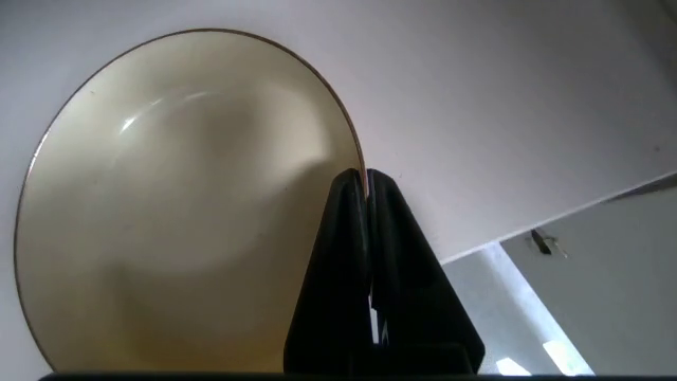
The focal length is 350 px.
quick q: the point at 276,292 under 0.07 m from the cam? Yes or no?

No.

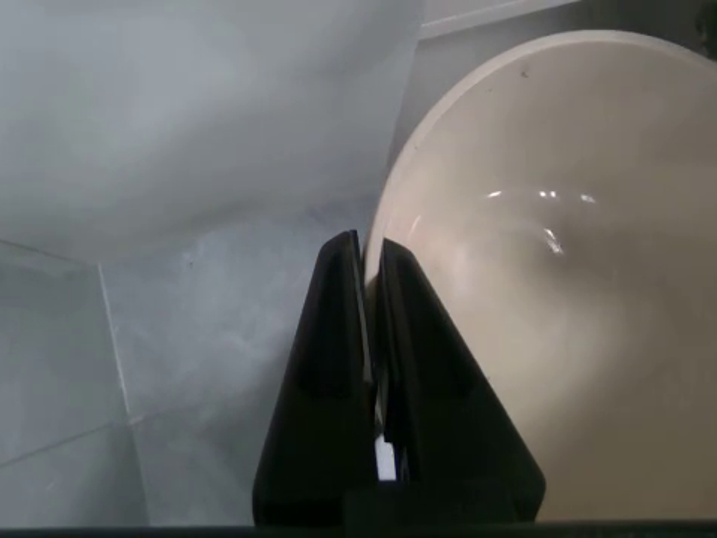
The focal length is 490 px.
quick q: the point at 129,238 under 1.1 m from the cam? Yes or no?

Yes.

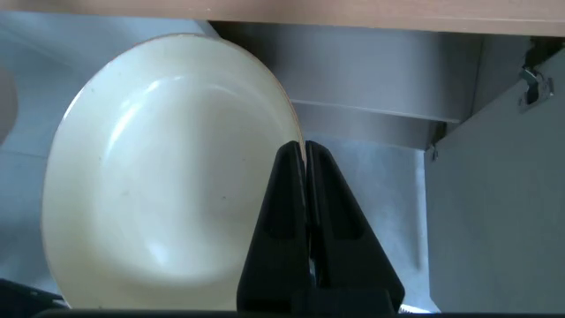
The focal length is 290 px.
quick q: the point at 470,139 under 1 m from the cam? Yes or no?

Yes.

